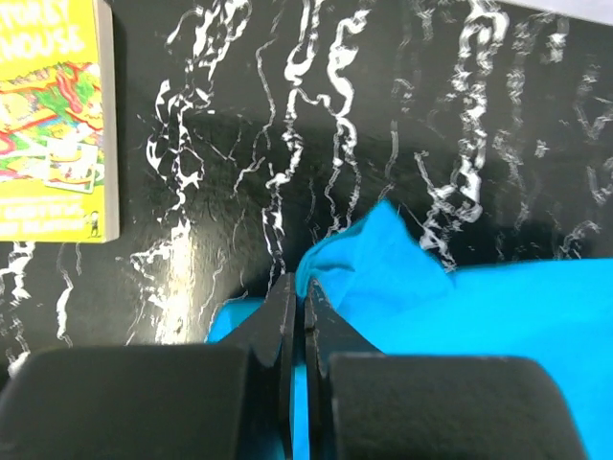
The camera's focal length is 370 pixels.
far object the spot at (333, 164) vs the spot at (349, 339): The spot at (333, 164).
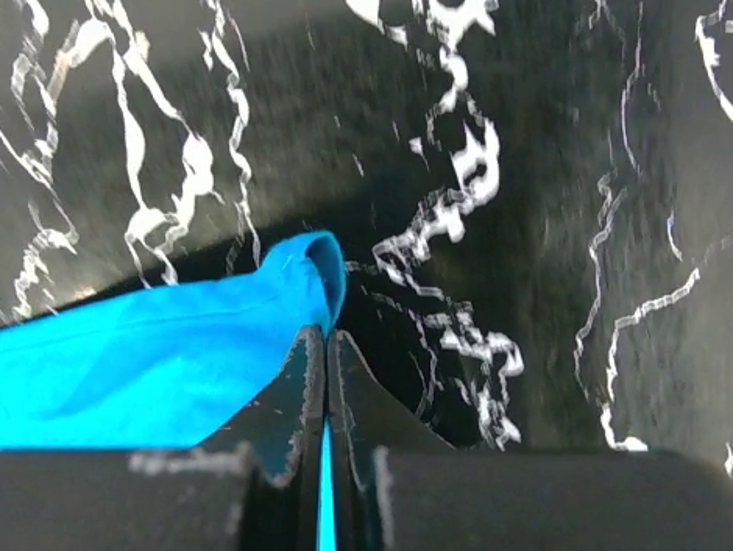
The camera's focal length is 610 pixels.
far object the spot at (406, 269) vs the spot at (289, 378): The spot at (406, 269).
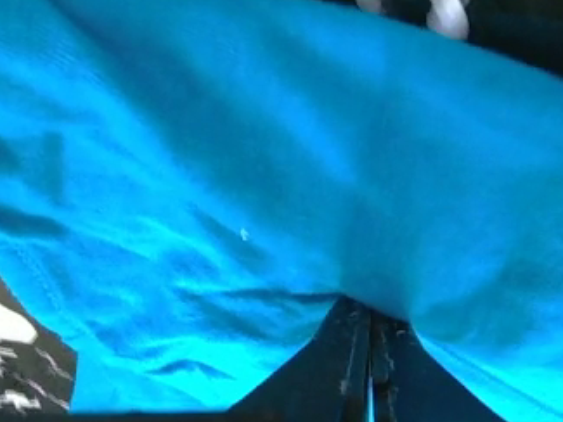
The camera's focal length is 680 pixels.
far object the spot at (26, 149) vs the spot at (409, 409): The spot at (26, 149).
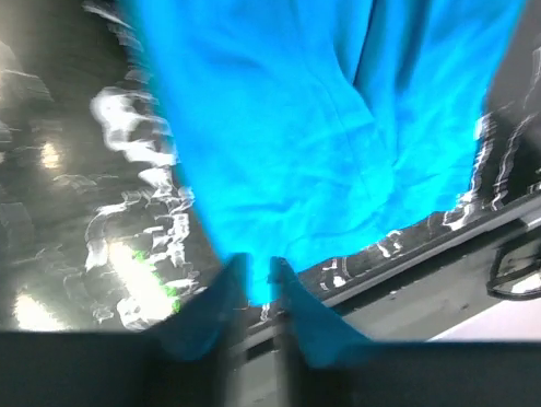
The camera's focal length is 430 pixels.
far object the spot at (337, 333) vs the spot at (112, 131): The spot at (112, 131).
